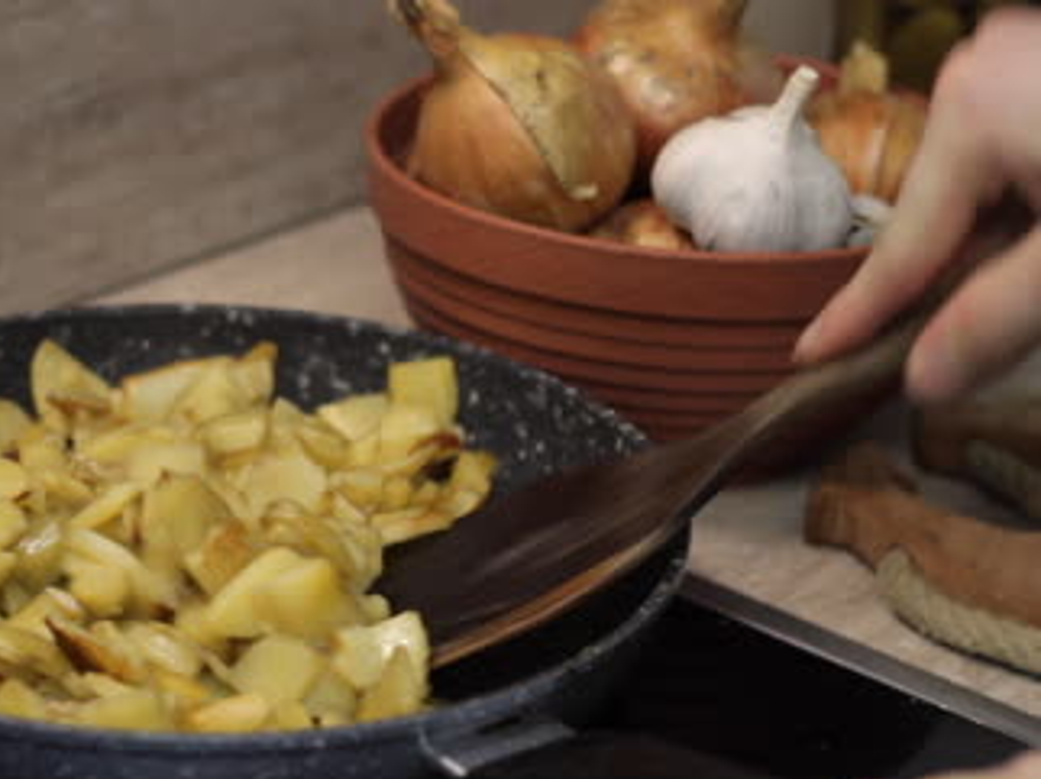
> Determine the physical width of the terracotta bowl near (599,302).
A) 168 millimeters
B) 77 millimeters
A) 168 millimeters
> I'm wondering how far the onion near (868,124) is from the terracotta bowl near (599,302).
A) 59 millimeters
B) 29 millimeters
C) 243 millimeters
D) 120 millimeters
D) 120 millimeters
> Range to the onion near (868,124)?
A) 1706 millimeters
B) 969 millimeters
B) 969 millimeters
